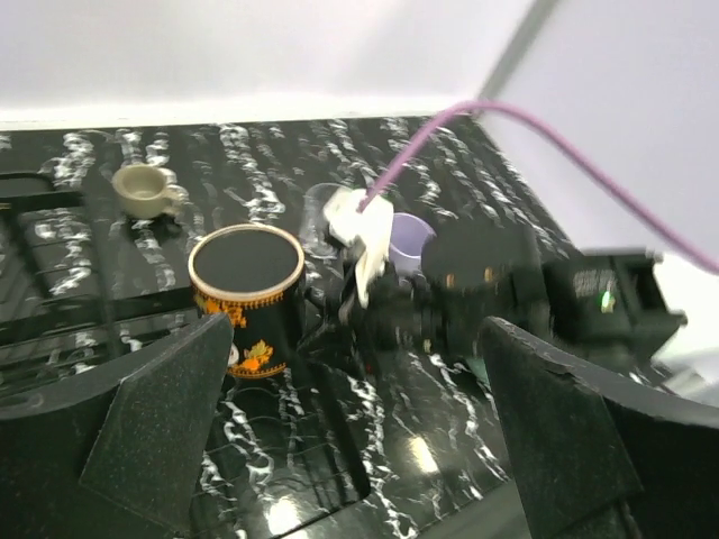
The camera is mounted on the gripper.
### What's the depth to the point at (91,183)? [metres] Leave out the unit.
0.621

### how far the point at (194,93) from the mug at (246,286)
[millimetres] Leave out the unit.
522

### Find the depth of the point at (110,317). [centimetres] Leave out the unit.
52.4

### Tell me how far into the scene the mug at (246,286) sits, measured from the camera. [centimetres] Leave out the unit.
36.5

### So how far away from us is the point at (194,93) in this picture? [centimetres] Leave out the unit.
73.6

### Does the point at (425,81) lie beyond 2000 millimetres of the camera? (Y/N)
N

